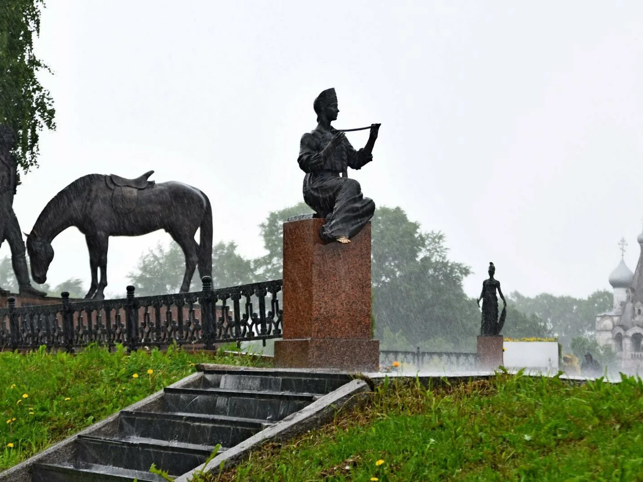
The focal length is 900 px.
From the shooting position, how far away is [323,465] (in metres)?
5.90

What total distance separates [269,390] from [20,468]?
2194 mm

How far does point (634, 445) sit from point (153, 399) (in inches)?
189

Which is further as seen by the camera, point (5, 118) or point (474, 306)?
point (474, 306)

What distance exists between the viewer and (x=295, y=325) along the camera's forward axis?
31.3ft

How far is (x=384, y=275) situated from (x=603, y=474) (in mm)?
53655

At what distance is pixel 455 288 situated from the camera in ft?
195

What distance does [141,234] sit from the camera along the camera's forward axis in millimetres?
18613

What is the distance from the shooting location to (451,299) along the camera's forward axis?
58.4 m

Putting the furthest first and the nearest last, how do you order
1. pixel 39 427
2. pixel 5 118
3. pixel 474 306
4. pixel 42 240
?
pixel 474 306
pixel 5 118
pixel 42 240
pixel 39 427

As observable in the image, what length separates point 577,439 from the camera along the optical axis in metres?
5.47

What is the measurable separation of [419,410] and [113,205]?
12.6m

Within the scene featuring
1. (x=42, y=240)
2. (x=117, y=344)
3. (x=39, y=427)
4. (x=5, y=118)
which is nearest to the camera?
(x=39, y=427)

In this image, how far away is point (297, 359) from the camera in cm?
936

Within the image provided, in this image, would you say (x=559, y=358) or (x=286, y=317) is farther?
(x=559, y=358)

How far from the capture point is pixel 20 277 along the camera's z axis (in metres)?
20.3

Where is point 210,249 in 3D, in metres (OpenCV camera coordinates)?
(-2.31, 0.18, 18.72)

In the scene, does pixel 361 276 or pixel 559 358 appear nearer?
pixel 361 276

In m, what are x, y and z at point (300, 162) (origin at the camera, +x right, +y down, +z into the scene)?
(-0.23, -0.87, 10.03)

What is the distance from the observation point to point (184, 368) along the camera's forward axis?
9678mm

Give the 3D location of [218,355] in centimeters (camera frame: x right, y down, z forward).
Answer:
(-126, 140, 1102)

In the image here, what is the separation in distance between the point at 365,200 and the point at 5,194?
13.5 meters

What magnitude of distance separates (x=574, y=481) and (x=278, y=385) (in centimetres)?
381
